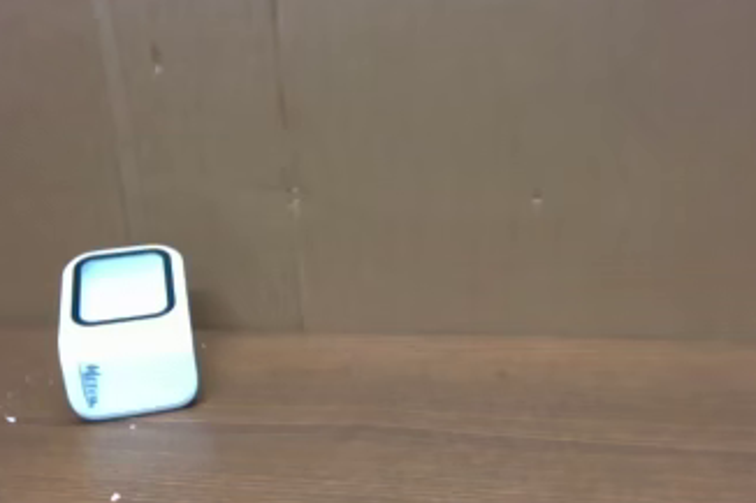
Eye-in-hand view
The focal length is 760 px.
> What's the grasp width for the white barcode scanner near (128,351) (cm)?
8.6 centimeters
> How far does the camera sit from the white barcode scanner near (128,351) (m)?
0.509 meters
